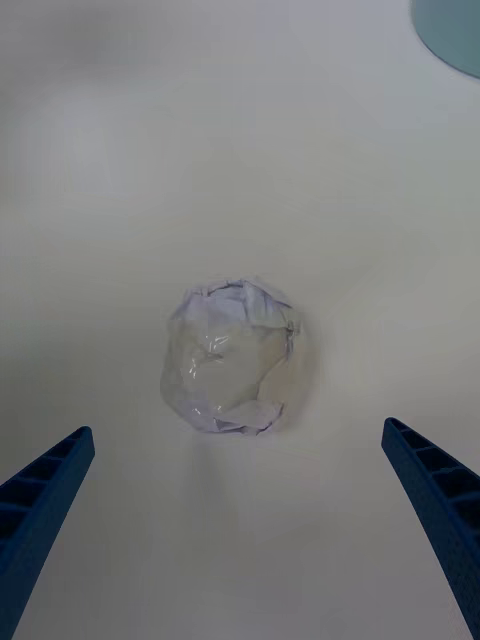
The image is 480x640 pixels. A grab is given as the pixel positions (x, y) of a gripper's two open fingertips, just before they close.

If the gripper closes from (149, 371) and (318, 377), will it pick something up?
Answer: Yes

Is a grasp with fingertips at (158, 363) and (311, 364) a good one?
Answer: Yes

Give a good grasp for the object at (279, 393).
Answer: [[151, 400], [310, 320]]

